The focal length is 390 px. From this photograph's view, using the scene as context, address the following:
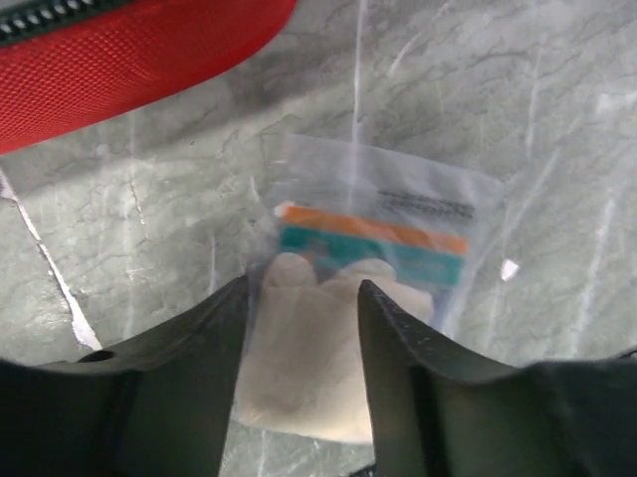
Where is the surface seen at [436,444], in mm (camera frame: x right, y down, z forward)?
(18, 31, 59)

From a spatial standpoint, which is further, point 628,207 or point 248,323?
point 628,207

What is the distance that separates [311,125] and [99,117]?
0.069 metres

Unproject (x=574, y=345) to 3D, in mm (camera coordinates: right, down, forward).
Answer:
(130, 53, 195)

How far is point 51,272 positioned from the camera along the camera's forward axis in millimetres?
137

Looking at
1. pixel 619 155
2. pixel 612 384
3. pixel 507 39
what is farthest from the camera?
pixel 619 155

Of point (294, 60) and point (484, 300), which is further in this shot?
point (484, 300)

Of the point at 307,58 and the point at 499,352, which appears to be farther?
the point at 499,352

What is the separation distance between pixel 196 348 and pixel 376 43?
120 millimetres

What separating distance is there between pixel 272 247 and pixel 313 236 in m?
0.017

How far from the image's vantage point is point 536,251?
17.6 centimetres

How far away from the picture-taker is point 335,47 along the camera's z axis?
0.451ft

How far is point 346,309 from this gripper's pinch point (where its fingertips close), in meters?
0.023

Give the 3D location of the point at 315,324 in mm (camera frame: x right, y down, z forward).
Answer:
(-1, 34, 157)

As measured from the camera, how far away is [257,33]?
0.392 ft

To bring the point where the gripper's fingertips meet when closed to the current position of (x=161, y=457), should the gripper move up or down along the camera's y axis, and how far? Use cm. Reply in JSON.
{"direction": "down", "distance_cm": 2.3}

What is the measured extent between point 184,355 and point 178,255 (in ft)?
0.235

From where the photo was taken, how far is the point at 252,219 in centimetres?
14.7

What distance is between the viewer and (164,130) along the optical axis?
0.133 m

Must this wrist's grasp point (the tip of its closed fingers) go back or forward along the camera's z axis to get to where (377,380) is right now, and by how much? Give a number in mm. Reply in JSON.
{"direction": "back", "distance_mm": 51}

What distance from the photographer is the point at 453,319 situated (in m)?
0.176

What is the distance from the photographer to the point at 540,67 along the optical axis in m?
0.155

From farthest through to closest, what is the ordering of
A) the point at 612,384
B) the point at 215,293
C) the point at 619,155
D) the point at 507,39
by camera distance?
the point at 619,155, the point at 507,39, the point at 215,293, the point at 612,384

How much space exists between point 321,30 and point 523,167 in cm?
10.0

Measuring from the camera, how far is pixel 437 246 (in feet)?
0.543

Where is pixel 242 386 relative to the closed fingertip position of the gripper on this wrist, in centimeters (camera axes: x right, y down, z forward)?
(-2.5, 4.2, 1.1)

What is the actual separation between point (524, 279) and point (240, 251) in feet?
0.424
